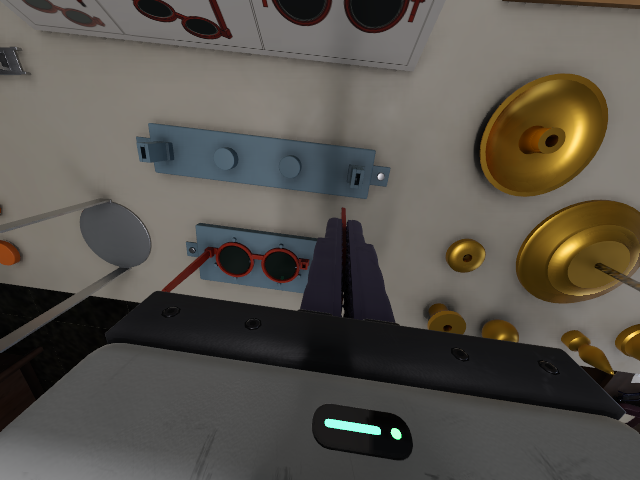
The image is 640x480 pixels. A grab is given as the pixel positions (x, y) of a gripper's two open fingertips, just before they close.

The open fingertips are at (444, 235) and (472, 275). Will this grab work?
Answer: Yes

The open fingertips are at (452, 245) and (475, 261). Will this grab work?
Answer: No

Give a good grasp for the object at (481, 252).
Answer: [[442, 269], [485, 237]]

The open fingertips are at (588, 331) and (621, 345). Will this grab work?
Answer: No

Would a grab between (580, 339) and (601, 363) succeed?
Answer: Yes

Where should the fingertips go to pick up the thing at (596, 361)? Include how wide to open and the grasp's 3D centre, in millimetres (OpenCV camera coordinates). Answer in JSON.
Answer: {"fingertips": [[574, 359], [605, 346]], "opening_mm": 41, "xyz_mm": [382, 160, 354]}

